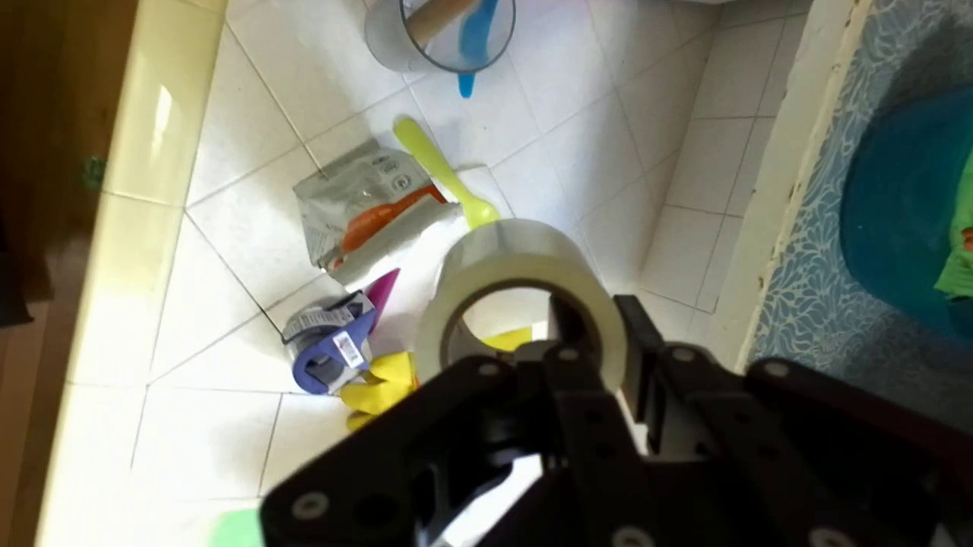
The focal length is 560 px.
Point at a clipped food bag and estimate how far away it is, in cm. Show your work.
Position in the image: (369, 200)
Endpoints: (309, 255), (420, 167)
Span in the image = √((420 − 309)² + (255 − 167)²) = 142 px
Physical span ≈ 11.2 cm
Distance from the camera = focal length × physical span ÷ span in the image = 560 × 11.2 ÷ 142 = 44.2 cm
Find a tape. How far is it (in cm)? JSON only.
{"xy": [515, 253], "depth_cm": 15.0}
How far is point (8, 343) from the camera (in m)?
1.072
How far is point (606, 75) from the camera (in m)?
0.610
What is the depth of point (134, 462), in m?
0.476
